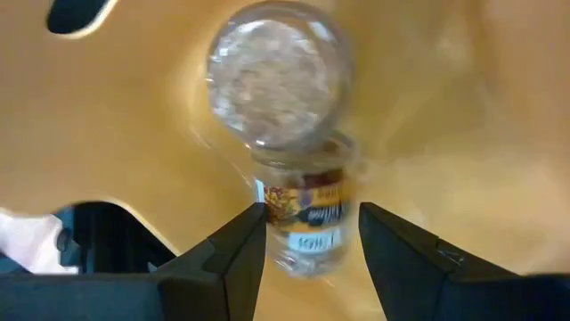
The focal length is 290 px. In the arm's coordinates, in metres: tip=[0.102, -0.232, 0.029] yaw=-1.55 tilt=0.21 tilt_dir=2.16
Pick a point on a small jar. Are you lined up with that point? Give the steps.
Small jar: pixel (303, 222)
Going straight down, the gripper lands at: (314, 213)
Offset right in the image ≈ -0.004 m
Offset up in the image ≈ -0.003 m
Image right, in the arm's axes = (cos(yaw), sin(yaw)) = (cos(-1.55), sin(-1.55)) = (0.021, -1.000)
Image up, in the arm's axes = (-sin(yaw), cos(yaw)) = (1.000, 0.021)
Move = offset right * image right + offset up * image up = -0.004 * (0.021, -1.000) + (-0.003) * (1.000, 0.021) = (-0.003, 0.004) m
Goal = tip + move = (0.102, -0.232) + (-0.003, 0.004) = (0.099, -0.228) m
Distance to move = sqrt((-0.003)^2 + 0.004^2) = 0.005 m
Lined up (within 0.02 m)? 0.005 < 0.02, so yes
